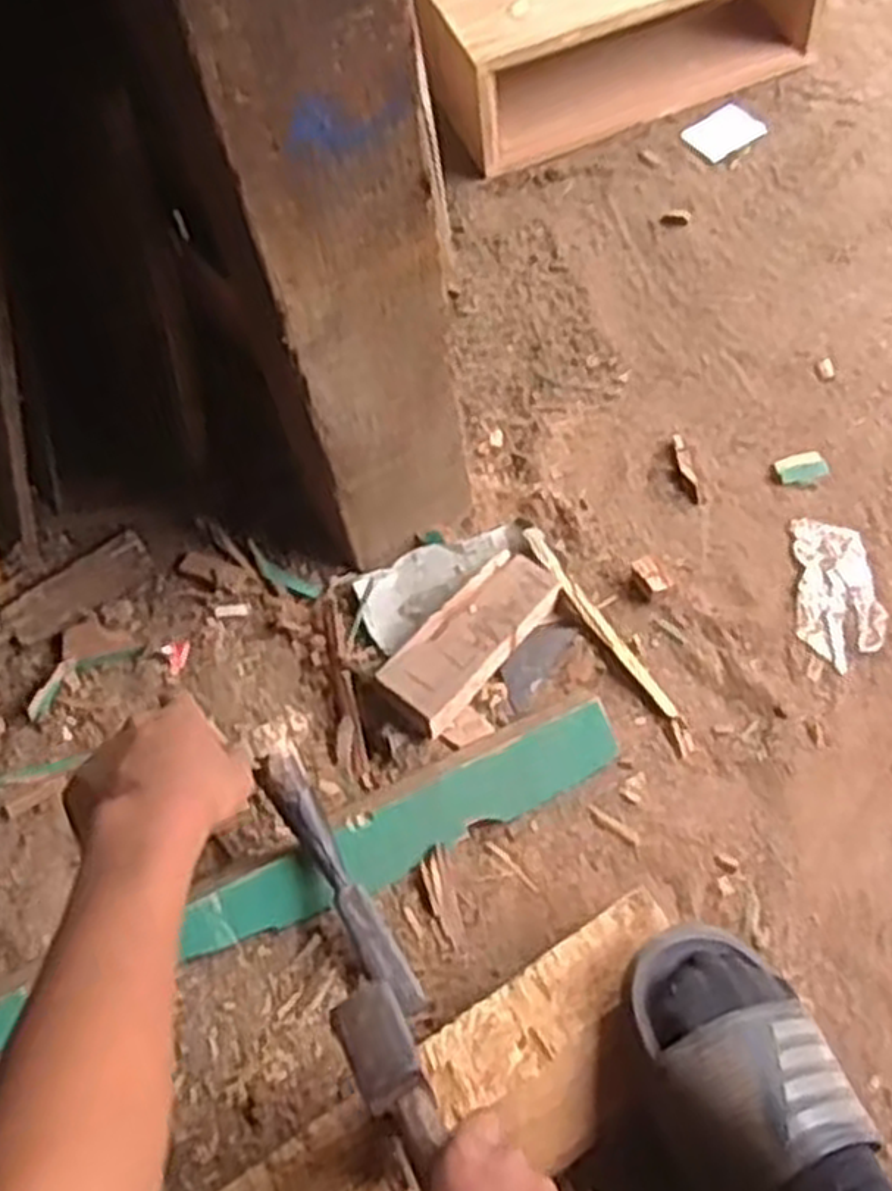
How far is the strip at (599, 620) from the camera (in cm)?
82.5
